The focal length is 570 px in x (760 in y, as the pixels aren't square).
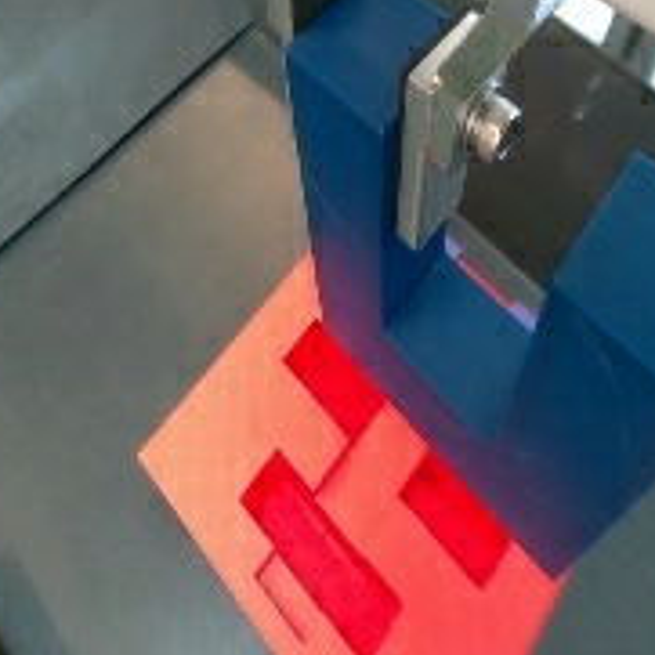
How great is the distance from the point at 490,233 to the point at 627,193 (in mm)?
391

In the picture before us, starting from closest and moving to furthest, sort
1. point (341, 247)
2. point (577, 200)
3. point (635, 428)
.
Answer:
point (635, 428), point (341, 247), point (577, 200)

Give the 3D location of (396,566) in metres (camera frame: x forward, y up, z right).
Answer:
(0.337, -0.105, 0.041)

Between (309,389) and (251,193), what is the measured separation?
17.6 cm

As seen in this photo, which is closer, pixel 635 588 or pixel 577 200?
pixel 635 588

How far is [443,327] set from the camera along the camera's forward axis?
0.566ft

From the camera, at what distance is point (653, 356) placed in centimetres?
9.3

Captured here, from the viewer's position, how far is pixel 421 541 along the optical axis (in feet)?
1.12

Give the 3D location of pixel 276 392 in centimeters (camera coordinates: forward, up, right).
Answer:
(37.7, -3.2, -3.3)

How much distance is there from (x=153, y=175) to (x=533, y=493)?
1.417ft

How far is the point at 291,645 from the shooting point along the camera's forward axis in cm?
32.4

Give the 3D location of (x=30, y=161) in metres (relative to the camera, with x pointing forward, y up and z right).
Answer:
(0.480, 0.107, -0.254)

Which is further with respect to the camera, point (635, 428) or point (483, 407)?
point (483, 407)

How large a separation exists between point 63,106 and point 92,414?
21.0cm

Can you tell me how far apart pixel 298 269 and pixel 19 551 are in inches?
9.47

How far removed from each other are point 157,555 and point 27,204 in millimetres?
256

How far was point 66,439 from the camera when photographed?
0.42 metres

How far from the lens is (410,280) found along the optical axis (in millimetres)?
170

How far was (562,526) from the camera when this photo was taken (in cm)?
15.7

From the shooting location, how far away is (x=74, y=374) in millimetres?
442

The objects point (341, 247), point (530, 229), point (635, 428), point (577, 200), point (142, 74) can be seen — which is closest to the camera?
point (635, 428)

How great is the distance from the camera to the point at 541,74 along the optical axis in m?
0.39

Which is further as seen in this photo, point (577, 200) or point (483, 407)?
point (577, 200)
